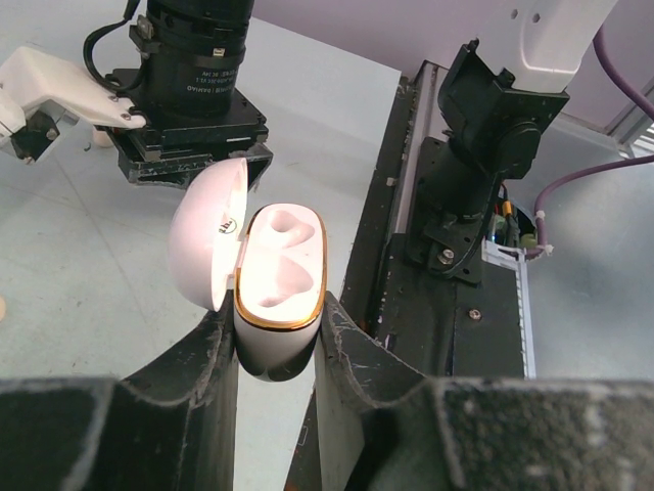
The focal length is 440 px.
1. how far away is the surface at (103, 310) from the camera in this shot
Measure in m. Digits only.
0.283
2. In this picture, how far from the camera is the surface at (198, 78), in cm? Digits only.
24.2
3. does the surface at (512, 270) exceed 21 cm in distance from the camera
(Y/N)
Y
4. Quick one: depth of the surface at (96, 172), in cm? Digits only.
35.7
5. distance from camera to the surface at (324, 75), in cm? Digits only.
56.9
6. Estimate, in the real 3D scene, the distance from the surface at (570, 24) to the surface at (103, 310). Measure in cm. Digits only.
35.8
